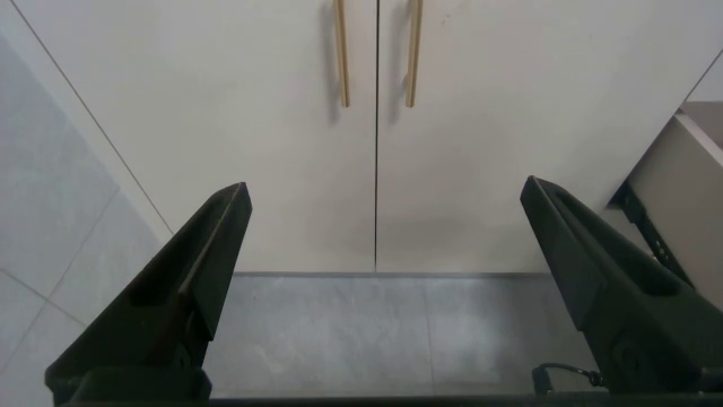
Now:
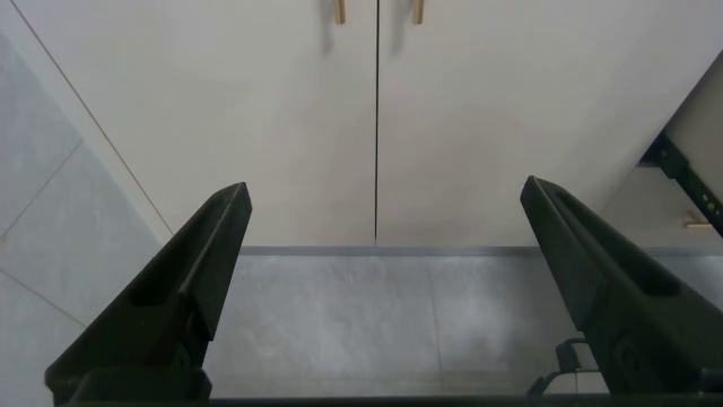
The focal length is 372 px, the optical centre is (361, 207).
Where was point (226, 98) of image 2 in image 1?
[246, 156]
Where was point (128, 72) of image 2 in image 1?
[163, 137]
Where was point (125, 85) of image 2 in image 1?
[160, 146]
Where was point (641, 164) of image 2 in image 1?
[610, 205]
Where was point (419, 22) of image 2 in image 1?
[412, 103]
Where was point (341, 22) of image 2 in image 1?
[346, 103]
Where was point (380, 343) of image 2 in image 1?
[379, 359]
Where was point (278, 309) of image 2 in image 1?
[287, 328]
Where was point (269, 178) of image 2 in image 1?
[281, 217]
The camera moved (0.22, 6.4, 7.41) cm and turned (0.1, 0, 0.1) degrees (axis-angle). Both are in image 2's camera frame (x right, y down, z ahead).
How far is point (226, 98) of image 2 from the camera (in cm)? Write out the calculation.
Match in image 1: (246, 156)
Lens distortion: small
With the camera's turn undone = (246, 156) rotated by (-0.1, 0, -0.1) degrees = (246, 157)
Disparity in y = 157 − 98 = 59 px
Pixels from centre = 157 − 207 = -50 px
Depth = (focal length × move down − pixels from centre × move ahead) / disparity = (372 × 6.4 − (-50) × 7.41) / 59 = (2380.8 − (-370.5)) / 59 = 2751.3 / 59 = 46.6 cm
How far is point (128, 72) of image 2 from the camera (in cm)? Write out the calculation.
Match in image 1: (163, 137)
Lens distortion: small
With the camera's turn undone = (163, 137) rotated by (-0.1, 0, -0.1) degrees = (163, 138)
Disparity in y = 138 − 72 = 66 px
Pixels from centre = 138 − 207 = -69 px
Depth = (focal length × move down − pixels from centre × move ahead) / disparity = (372 × 6.4 − (-69) × 7.41) / 66 = (2380.8 − (-511.29)) / 66 = 2892.09 / 66 = 43.8 cm
